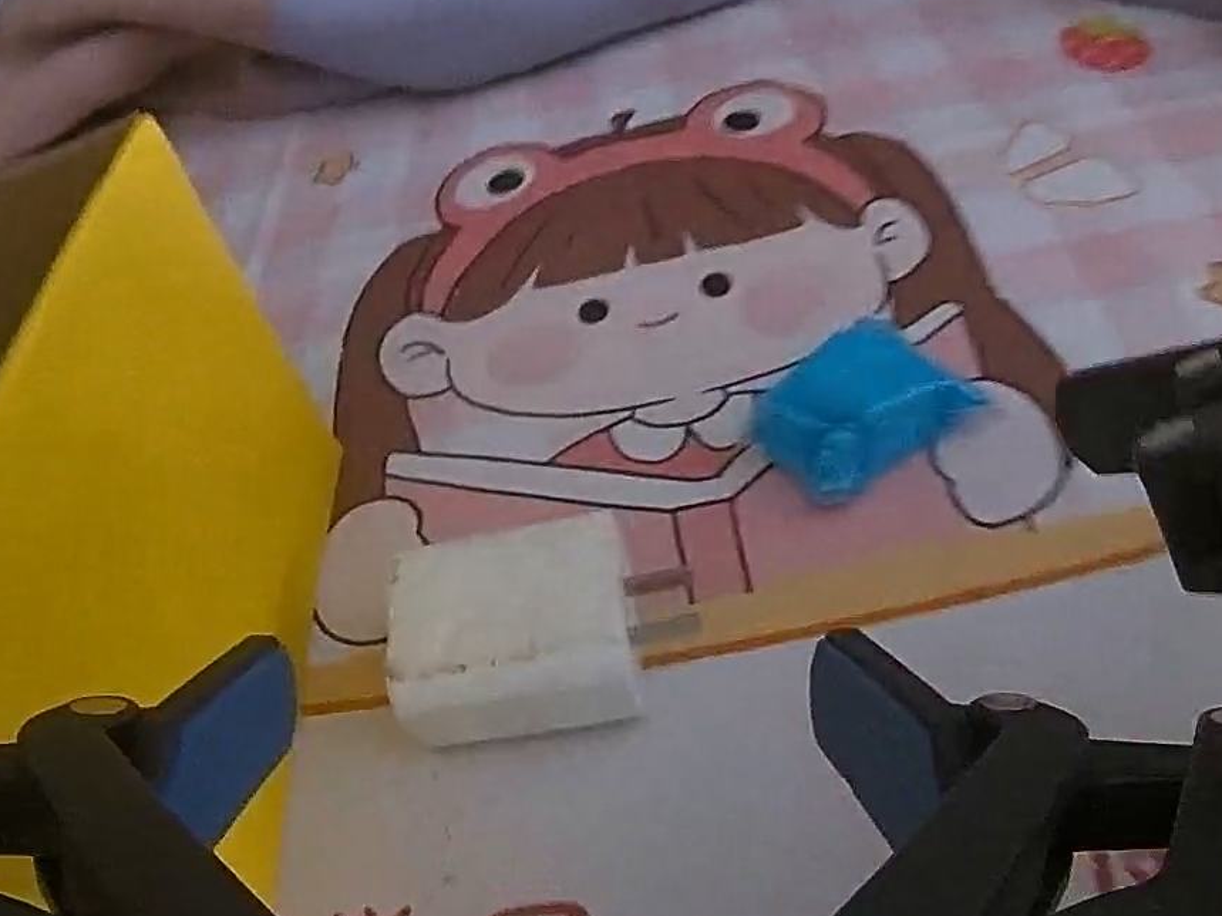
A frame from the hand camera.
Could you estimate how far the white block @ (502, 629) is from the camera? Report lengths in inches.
Looks like 8.2 inches.
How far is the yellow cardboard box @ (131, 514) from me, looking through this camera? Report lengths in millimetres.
It's about 186 millimetres away.
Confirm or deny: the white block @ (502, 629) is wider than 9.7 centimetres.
nope
